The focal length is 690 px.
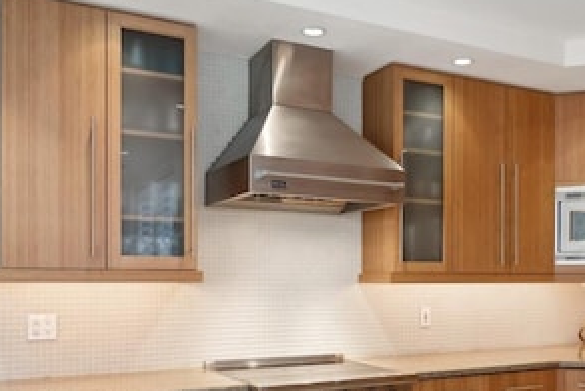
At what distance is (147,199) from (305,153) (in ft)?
2.27

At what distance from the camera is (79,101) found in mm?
2820

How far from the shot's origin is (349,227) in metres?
3.64

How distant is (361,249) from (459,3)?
4.24 feet

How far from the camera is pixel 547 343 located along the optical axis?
4.14 m

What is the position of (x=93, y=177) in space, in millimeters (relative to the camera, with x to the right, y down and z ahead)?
(-777, -59, 2795)

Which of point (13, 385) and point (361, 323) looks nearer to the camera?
point (13, 385)

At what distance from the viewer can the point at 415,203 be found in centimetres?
349

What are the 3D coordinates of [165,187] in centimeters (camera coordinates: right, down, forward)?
(-52, -2, 294)

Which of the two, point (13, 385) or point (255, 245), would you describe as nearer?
point (13, 385)

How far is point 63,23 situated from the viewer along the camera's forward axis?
2.83 m

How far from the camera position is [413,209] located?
3.47 metres

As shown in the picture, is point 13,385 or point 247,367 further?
point 247,367

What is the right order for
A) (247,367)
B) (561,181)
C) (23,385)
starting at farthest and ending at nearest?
(561,181), (247,367), (23,385)

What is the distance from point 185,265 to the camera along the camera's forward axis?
9.49 ft

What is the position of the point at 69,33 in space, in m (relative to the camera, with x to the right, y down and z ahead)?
(-0.86, -0.61, 2.83)

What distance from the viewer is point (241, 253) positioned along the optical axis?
11.0 feet

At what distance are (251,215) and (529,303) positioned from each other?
6.16 ft

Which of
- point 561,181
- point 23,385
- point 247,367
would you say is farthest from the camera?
point 561,181

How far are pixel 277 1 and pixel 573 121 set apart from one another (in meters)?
1.98

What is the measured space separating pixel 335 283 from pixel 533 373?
111 centimetres

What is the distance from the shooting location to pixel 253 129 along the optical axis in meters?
3.18

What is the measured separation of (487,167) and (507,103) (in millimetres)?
391
